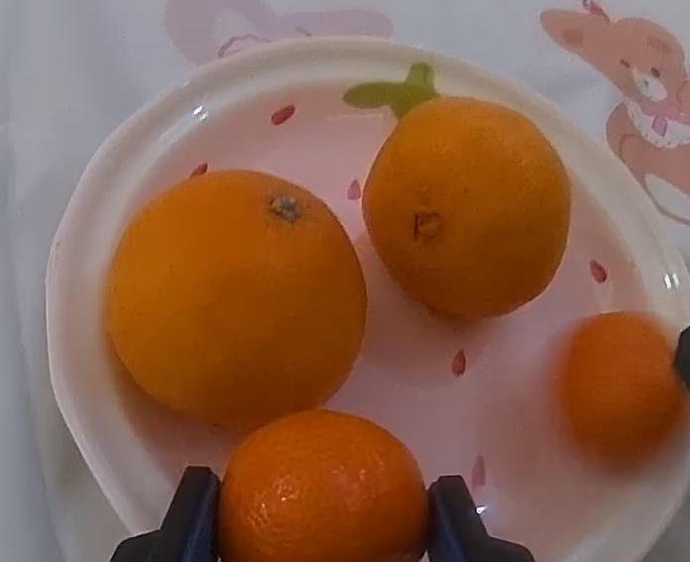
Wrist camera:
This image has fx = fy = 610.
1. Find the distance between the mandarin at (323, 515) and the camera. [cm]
9.7 centimetres
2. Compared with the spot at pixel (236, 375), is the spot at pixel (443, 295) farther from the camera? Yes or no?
Yes
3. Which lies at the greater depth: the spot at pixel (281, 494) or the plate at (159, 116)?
The plate at (159, 116)
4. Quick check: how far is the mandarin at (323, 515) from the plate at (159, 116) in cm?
13.6 centimetres
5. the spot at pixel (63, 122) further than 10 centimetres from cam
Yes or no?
Yes
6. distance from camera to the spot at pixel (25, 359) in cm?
14.3 centimetres
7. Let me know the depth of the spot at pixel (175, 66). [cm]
20.8 centimetres
